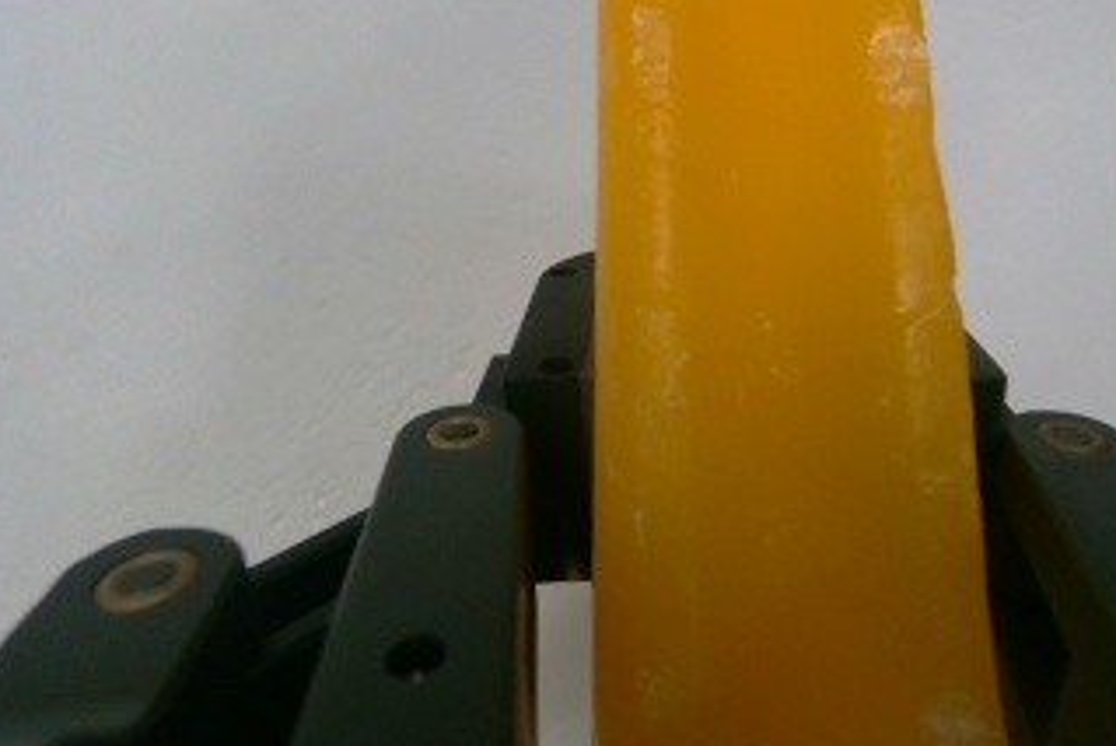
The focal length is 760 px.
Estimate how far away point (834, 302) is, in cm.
7.6
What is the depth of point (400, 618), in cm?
5.6
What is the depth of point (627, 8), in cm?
8.4
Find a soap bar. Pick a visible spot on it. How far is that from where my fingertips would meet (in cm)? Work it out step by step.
Where the fingertips would meet: pixel (705, 303), depth ≈ 10.8 cm
Soap bar: pixel (792, 625), depth ≈ 6.7 cm
Ahead = object depth - fingertip depth = 6.7 - 10.8 = -4.1 cm
Right of the fingertips ≈ 0.6 cm
Down from the fingertips ≈ 3.0 cm
Distance = sqrt(ahead^2 + right^2 + down^2) = sqrt((-4.1)^2 + 0.6^2 + 3.0^2) = 5.1 cm
